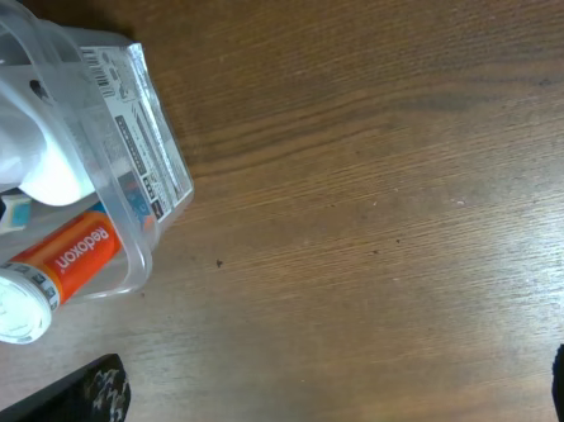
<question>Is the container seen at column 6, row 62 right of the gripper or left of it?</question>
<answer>Compared with the jaws, the container seen at column 6, row 62 is off to the left.</answer>
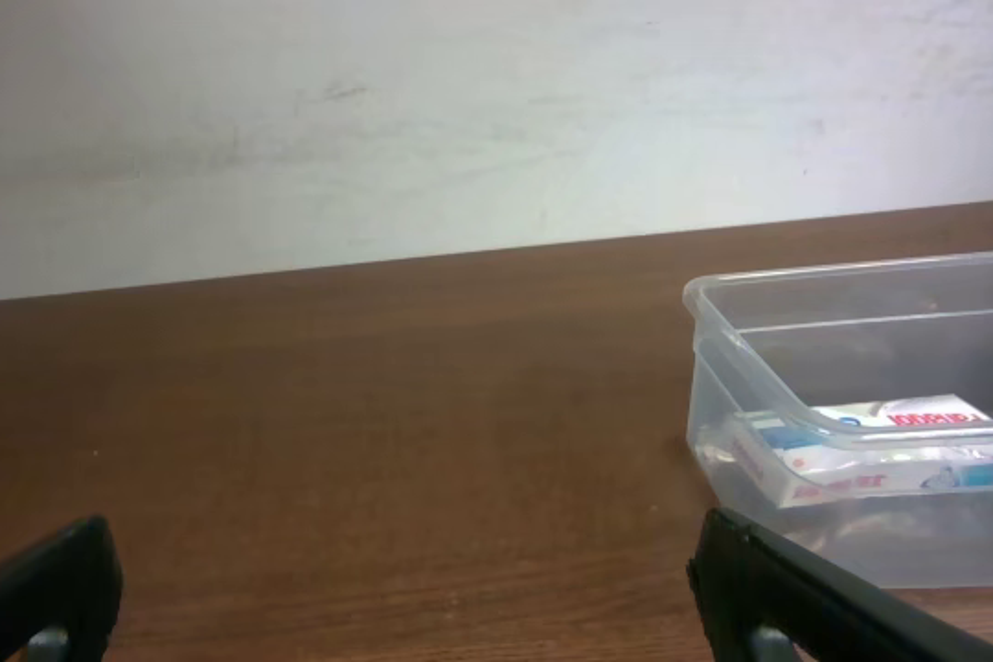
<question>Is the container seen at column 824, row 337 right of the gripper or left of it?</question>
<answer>Compared with the jaws, the container is off to the right.</answer>
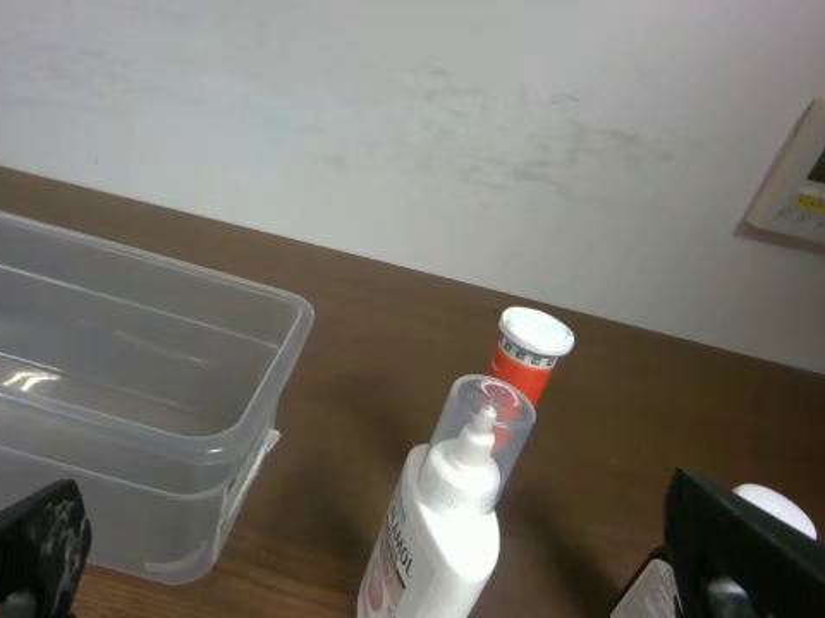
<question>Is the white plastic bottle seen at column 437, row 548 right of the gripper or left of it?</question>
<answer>Compared with the jaws, the white plastic bottle seen at column 437, row 548 is off to the right.</answer>
